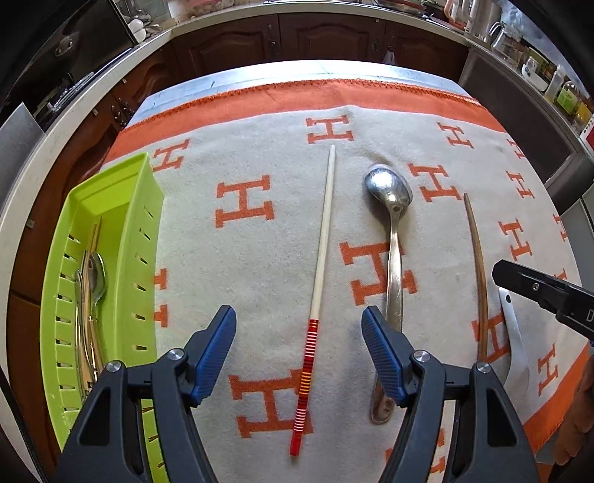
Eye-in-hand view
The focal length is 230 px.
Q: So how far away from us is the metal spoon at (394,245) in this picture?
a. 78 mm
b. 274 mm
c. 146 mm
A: c.
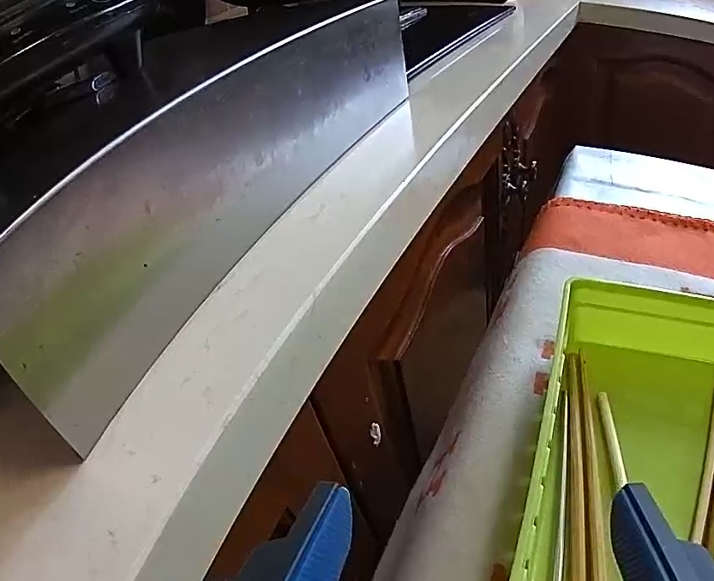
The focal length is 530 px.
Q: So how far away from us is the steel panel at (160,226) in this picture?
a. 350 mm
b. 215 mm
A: b.
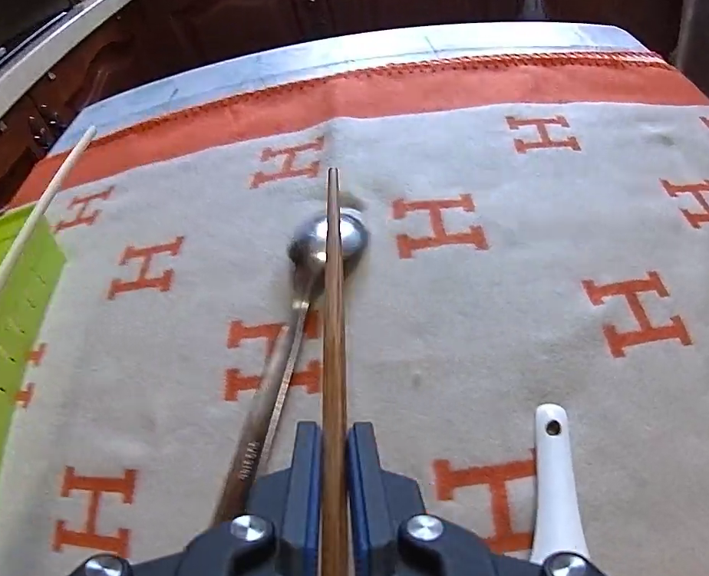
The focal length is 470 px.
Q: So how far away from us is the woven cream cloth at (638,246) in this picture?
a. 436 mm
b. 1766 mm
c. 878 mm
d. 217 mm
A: d.
